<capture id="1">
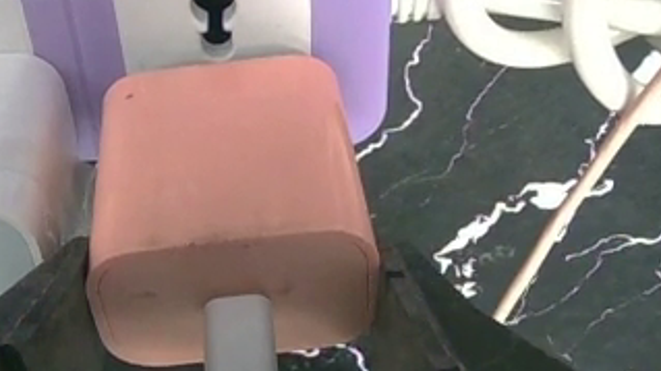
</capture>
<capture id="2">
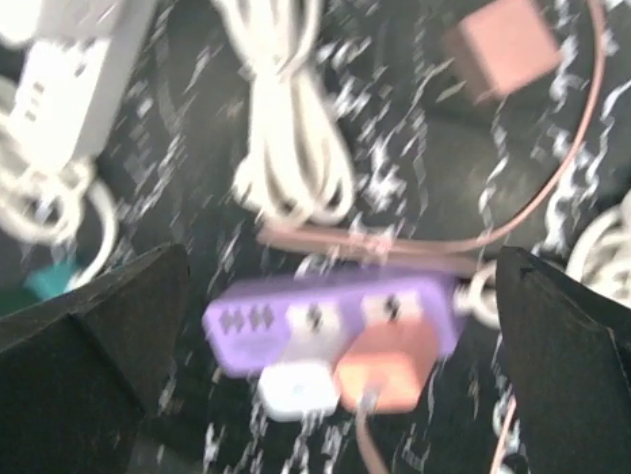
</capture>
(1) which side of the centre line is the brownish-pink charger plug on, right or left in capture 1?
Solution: left
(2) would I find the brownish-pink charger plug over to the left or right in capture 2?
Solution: right
